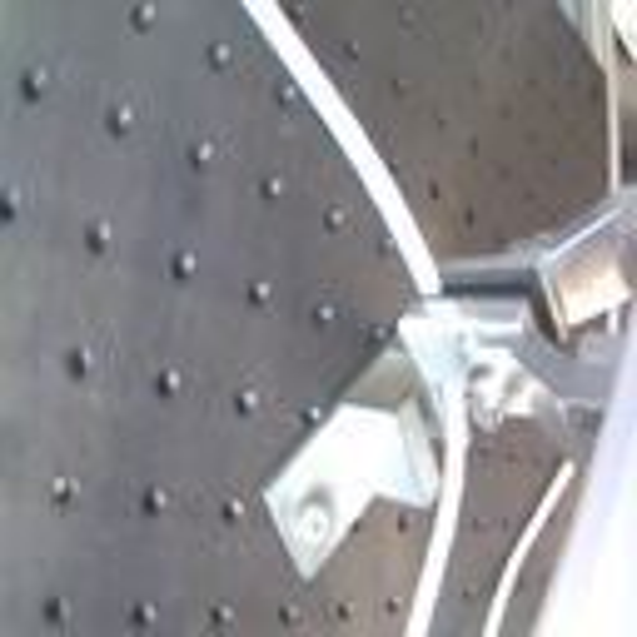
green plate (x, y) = no green plate visible
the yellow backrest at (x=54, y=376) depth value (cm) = can't see any yellow backrest
